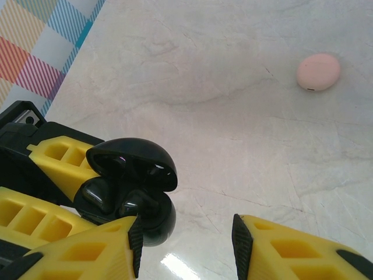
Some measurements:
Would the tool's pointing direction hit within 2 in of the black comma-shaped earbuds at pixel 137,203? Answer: yes
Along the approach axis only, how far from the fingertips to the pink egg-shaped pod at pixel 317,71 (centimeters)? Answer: roughly 22.9 cm
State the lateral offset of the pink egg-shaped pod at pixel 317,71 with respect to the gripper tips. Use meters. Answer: right by 0.167 m
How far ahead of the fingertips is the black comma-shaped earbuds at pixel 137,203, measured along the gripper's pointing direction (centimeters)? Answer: roughly 0.9 cm
